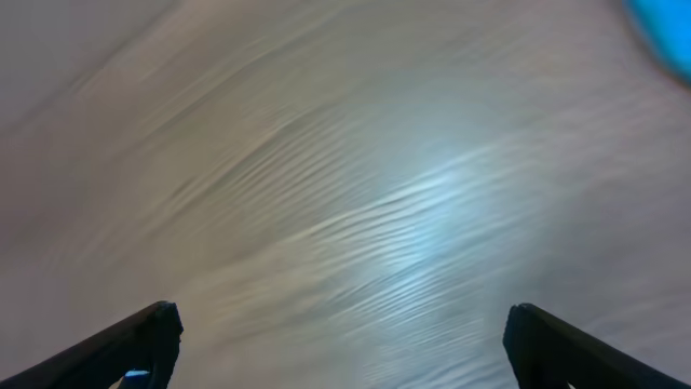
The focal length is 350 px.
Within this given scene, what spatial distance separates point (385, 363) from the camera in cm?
32.3

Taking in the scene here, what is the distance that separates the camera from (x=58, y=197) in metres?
0.517

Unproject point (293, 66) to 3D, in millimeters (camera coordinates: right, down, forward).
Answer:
(-57, -146, 404)

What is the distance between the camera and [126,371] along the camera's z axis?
7.4 centimetres

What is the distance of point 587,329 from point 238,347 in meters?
0.330

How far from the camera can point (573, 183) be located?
0.954ft

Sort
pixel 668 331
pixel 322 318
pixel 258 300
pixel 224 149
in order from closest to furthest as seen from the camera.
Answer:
pixel 668 331, pixel 322 318, pixel 258 300, pixel 224 149

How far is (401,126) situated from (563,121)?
5.55 inches

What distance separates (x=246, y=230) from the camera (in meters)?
0.395

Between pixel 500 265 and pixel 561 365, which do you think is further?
pixel 500 265

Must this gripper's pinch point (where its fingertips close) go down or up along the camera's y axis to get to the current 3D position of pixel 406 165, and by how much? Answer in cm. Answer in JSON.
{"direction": "up", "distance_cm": 6.1}

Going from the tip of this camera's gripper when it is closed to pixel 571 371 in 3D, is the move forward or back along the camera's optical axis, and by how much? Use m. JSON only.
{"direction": "back", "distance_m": 0.025}

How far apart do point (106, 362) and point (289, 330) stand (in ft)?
1.028

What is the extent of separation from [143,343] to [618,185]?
1.107 feet

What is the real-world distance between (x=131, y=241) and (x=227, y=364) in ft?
0.683

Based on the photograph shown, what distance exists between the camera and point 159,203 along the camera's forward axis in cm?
44.6

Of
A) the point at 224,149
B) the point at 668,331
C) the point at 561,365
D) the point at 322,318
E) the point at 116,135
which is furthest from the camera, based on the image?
the point at 116,135

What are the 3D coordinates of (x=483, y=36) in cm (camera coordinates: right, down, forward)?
(13.5, -15.0, 33.3)

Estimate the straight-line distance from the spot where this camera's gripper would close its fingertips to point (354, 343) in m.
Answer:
0.265

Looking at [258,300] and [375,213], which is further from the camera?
[258,300]

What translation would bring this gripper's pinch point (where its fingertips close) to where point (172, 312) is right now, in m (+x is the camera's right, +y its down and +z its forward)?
(-0.044, -0.004, -0.004)

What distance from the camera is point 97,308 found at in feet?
1.506

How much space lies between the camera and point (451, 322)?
30.9 cm

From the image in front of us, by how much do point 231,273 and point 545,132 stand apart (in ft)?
1.138

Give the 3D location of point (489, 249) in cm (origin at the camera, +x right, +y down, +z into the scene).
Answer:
(12.9, 4.9, 30.7)

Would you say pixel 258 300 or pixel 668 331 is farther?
pixel 258 300

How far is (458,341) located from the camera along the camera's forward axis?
0.305 meters
